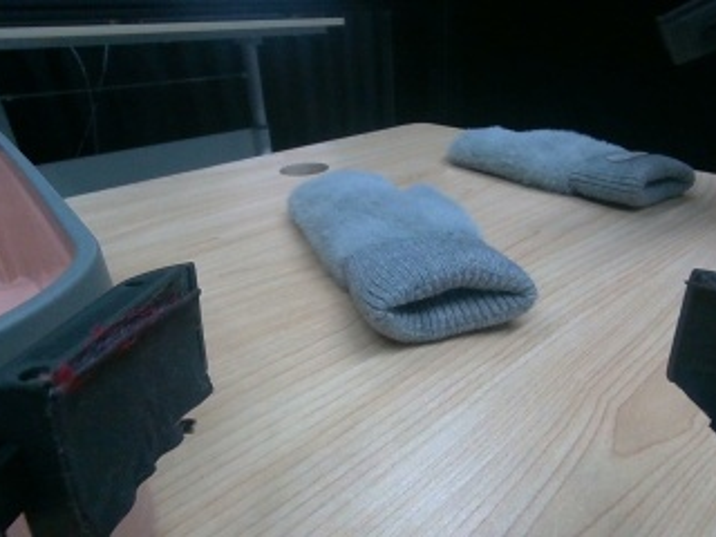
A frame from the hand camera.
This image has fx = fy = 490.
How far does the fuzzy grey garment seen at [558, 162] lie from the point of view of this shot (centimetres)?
39.8 cm
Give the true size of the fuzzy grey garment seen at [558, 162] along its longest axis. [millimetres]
202 mm
